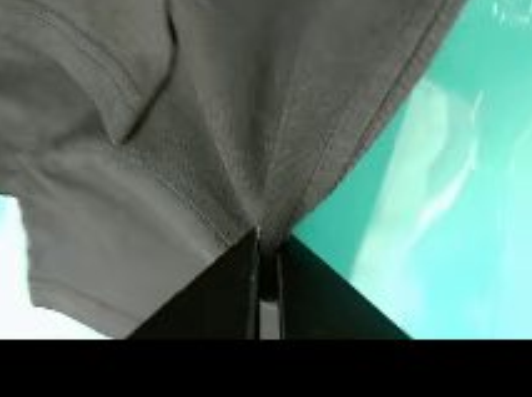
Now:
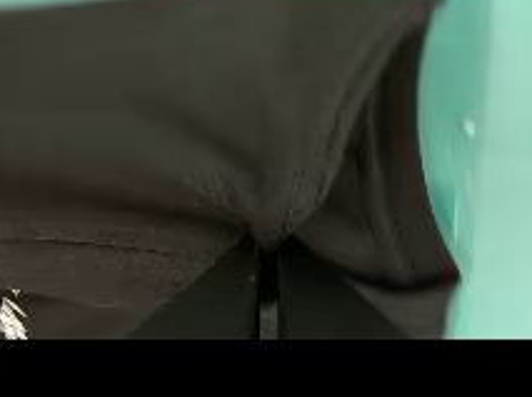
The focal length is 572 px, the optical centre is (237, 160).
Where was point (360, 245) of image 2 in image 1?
out of view
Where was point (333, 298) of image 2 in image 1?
on the gripper
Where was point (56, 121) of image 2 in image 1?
out of view
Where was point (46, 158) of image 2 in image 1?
out of view
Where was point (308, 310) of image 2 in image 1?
on the gripper
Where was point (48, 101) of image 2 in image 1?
out of view
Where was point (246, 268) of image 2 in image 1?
on the gripper
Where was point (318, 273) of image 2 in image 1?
on the gripper
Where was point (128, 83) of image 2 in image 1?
out of view
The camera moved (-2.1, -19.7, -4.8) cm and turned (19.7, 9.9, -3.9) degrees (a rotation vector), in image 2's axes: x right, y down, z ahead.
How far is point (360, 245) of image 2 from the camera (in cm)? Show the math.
Same point in image 1: out of view, so can't triangulate
Depth by eye ≈ 21.8 cm
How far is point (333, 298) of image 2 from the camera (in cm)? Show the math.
Same point in image 1: it moves with the camera, so can't triangulate
Depth by eye ≈ 12.2 cm
